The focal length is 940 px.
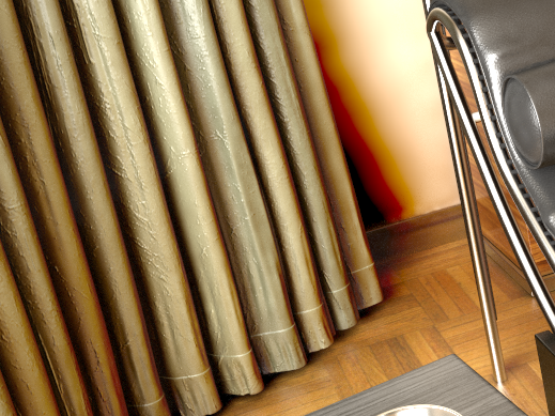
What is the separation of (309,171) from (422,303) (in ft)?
1.46

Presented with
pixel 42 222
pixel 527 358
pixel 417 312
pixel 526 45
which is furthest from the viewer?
pixel 417 312

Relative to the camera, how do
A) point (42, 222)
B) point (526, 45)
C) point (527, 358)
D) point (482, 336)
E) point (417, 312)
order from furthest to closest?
point (417, 312) → point (482, 336) → point (527, 358) → point (42, 222) → point (526, 45)

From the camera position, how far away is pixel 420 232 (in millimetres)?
2484

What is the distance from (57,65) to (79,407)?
0.58 meters

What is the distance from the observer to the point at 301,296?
2057mm

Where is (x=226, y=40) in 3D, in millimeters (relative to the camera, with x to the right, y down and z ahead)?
(-102, -335, 1888)

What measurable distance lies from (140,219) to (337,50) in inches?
29.8

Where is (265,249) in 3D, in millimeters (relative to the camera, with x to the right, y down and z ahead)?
(-23, 85, 1971)

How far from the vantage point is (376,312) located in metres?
2.24

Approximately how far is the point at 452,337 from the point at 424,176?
0.54 meters

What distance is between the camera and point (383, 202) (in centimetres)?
245

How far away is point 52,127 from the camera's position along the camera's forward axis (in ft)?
5.54

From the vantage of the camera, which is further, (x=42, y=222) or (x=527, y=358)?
(x=527, y=358)

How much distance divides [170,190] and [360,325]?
60cm

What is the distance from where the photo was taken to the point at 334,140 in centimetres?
211

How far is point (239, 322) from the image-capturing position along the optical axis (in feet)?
6.38

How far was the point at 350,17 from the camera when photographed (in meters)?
2.29

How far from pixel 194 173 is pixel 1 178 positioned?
42 cm

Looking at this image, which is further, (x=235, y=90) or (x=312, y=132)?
(x=312, y=132)

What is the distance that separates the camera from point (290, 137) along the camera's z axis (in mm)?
2021

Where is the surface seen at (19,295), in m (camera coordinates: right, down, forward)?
(-0.40, 0.13, 1.54)

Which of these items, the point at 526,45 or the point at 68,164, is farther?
the point at 68,164
